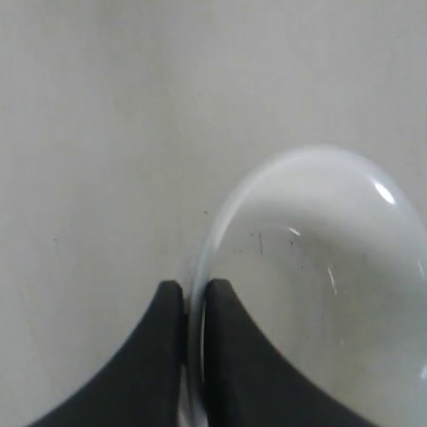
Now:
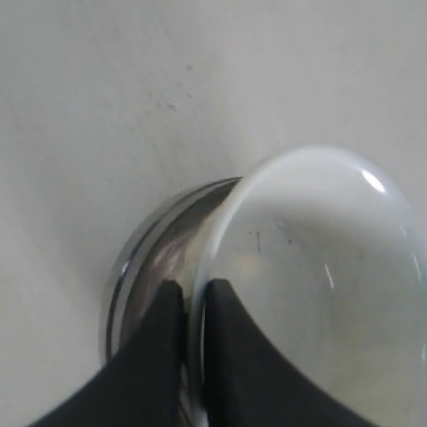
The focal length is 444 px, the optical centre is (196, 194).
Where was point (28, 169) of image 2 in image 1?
hidden
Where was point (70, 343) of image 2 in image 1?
out of view
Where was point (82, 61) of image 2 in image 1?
hidden
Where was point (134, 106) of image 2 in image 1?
hidden
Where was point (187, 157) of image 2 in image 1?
hidden
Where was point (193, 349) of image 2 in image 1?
on the gripper
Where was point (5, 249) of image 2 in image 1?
out of view
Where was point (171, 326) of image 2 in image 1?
on the gripper
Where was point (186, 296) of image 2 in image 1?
on the gripper
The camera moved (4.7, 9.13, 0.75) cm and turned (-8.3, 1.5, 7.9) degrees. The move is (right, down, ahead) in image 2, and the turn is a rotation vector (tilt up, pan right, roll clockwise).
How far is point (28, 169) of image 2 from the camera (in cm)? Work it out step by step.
In image 1: hidden, so can't triangulate
Depth by eye ≈ 22.8 cm
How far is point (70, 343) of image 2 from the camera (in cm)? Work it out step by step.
In image 1: out of view, so can't triangulate
Depth by eye ≈ 23.2 cm
